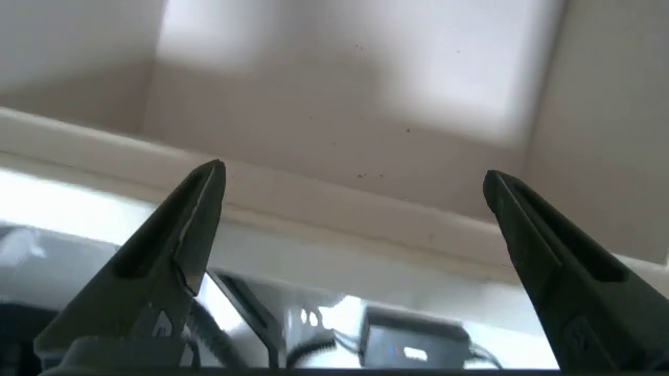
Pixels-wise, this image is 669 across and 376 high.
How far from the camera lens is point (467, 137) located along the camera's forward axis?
0.283m

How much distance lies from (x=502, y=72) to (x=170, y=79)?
0.271 metres

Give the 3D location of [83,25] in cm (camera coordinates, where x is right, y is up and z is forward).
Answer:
(-15.4, 10.1, 20.8)

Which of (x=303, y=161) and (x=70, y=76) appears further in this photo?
(x=303, y=161)

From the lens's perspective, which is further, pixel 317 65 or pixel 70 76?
pixel 317 65

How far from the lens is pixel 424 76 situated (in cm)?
28.0

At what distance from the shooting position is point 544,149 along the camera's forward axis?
0.261m

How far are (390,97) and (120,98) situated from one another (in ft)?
0.670

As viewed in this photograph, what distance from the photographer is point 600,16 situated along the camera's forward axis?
235 mm

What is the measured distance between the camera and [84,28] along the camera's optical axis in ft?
0.685

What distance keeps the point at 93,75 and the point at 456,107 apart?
0.870 feet

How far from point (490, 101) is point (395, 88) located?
8.0 cm

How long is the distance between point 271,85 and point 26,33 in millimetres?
150

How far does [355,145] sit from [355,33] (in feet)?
0.298

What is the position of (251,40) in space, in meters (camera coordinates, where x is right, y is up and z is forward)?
(-0.066, 0.120, 0.274)

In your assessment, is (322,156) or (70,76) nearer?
(70,76)

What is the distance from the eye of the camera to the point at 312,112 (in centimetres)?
28.1

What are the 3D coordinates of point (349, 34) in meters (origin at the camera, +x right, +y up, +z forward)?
(0.014, 0.125, 0.276)

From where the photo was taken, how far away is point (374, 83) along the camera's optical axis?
0.280 metres

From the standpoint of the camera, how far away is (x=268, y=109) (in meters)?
0.280

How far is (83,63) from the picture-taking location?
21.0 centimetres
